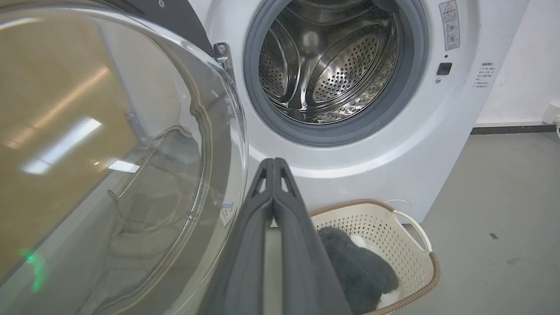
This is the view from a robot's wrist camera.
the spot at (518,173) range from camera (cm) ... 80.8
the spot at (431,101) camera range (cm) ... 43.1
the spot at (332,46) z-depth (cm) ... 72.1
